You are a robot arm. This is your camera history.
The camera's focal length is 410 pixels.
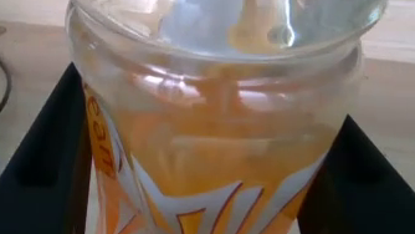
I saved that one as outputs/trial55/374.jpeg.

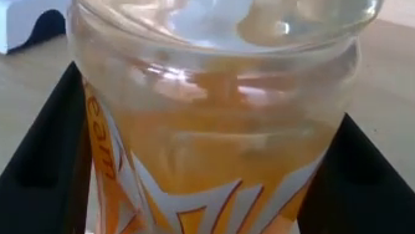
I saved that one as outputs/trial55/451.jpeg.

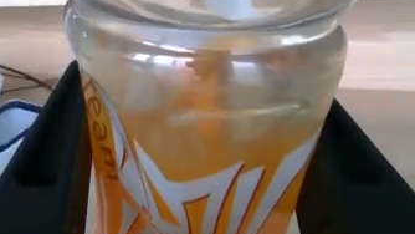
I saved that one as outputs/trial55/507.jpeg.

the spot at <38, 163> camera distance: 86 millimetres
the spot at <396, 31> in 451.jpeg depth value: 567 millimetres
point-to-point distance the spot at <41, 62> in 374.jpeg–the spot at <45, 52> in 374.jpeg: 23 millimetres
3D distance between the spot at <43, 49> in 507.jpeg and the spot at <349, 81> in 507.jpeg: 535 millimetres
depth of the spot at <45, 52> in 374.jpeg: 507 millimetres
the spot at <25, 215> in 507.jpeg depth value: 72 millimetres
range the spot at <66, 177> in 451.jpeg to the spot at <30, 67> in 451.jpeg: 317 millimetres
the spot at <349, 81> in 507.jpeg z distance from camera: 619 millimetres
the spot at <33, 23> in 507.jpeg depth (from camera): 718 millimetres
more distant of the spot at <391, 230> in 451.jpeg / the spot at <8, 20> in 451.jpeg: the spot at <8, 20> in 451.jpeg
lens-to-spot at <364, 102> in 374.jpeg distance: 435 millimetres
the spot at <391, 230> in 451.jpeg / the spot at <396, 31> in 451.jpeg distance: 551 millimetres
